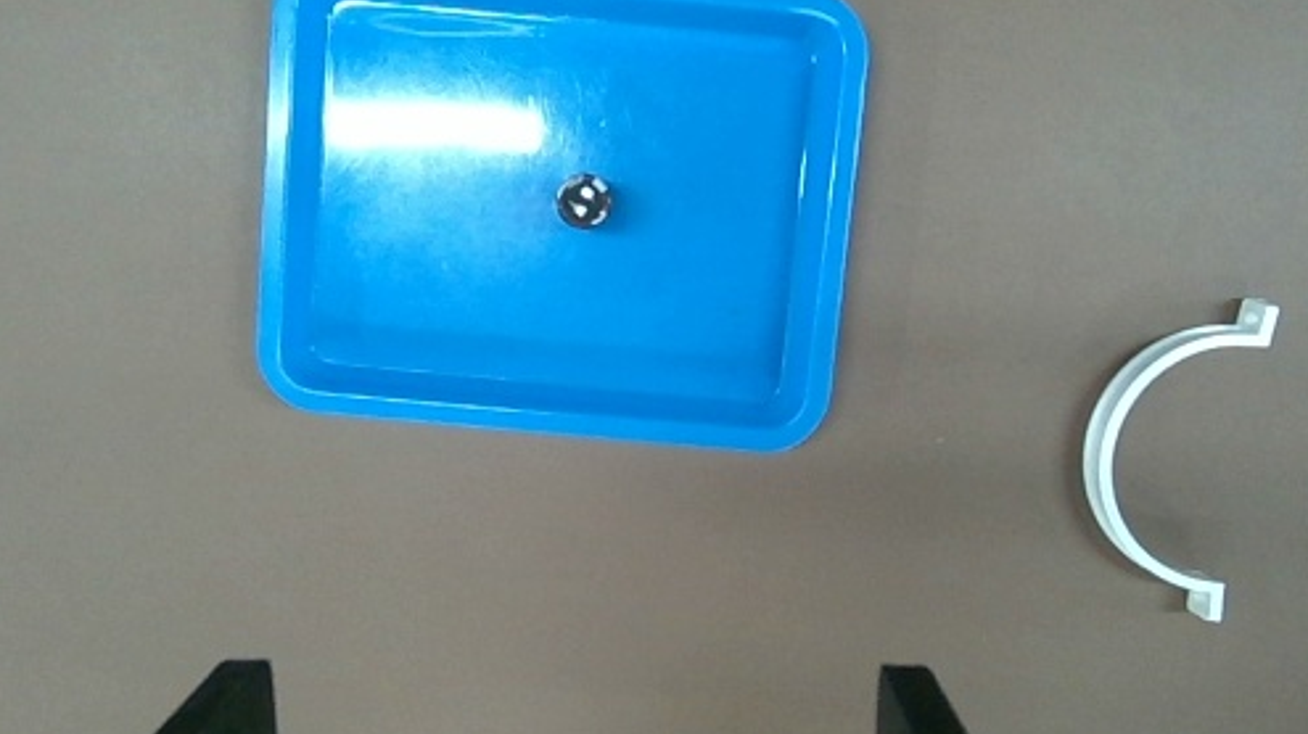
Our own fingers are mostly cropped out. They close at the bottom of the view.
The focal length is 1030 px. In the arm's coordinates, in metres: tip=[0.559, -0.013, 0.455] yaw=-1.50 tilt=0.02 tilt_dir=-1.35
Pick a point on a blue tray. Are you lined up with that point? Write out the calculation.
Blue tray: at (564, 186)
Spot straight below the gripper: (612, 374)
Gap right in the picture ≈ -0.024 m
Gap up in the picture ≈ 0.110 m
Picture right, in the arm's axes = (cos(yaw), sin(yaw)) = (cos(-1.50), sin(-1.50)) = (0.071, -0.997)
Picture up, in the arm's axes = (-sin(yaw), cos(yaw)) = (0.997, 0.071)
Move = gap right × picture right + gap up × picture up = -0.024 × (0.071, -0.997) + 0.110 × (0.997, 0.071) = (0.108, 0.032) m
Target = tip + move = (0.559, -0.013) + (0.108, 0.032) = (0.667, 0.019) m
Length of the move = √(0.108² + 0.032²) = 0.113 m
Lined up (within 0.02 m)? 0.113 ≥ 0.02, so no
